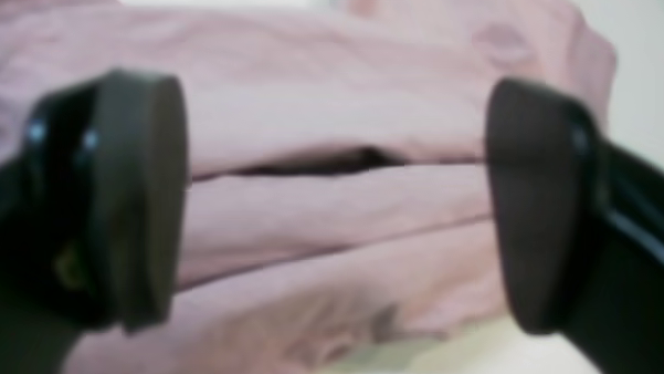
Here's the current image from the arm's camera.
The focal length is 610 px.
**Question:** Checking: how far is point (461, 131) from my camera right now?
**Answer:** Looks like 12.0 inches.

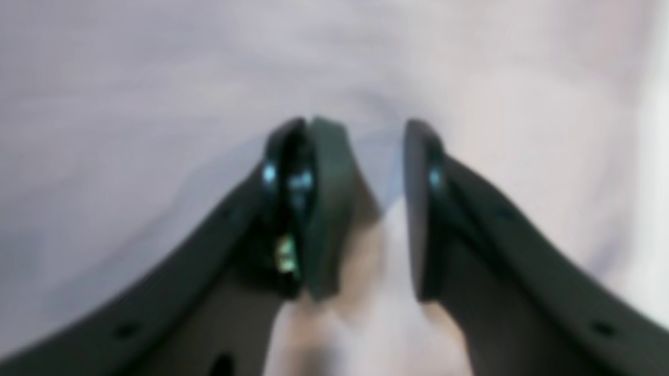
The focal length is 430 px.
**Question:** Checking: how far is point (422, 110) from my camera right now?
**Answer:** Looks like 4.7 inches.

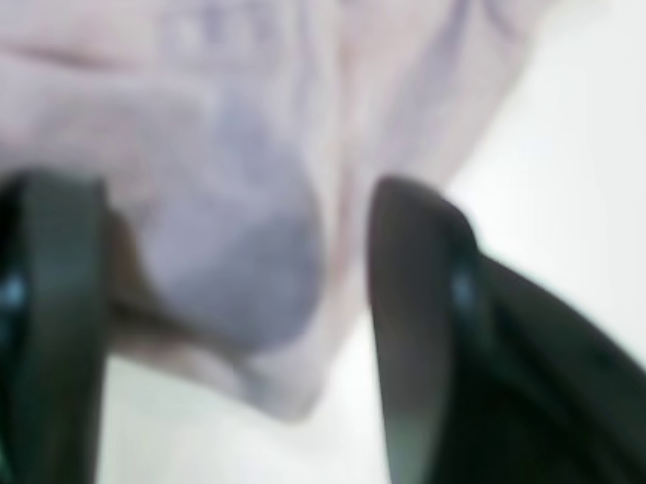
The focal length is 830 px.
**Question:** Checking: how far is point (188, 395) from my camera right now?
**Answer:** Looks like 5.5 inches.

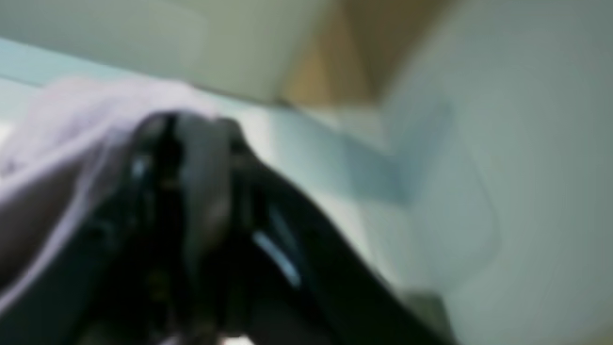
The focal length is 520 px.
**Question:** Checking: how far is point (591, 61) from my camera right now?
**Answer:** Looks like 17.6 inches.

